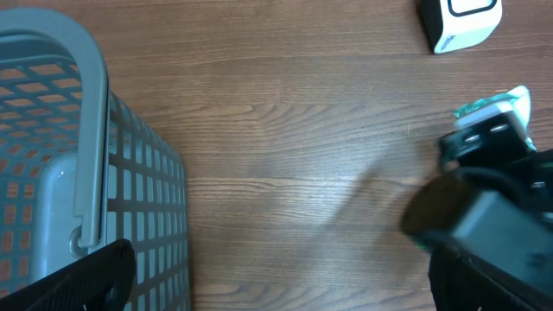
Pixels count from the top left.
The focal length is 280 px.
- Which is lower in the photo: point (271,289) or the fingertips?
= point (271,289)
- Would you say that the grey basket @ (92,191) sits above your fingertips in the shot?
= yes
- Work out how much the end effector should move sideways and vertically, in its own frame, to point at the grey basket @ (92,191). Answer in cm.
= left: 11.0, then down: 2.0
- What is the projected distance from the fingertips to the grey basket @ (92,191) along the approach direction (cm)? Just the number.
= 7.0
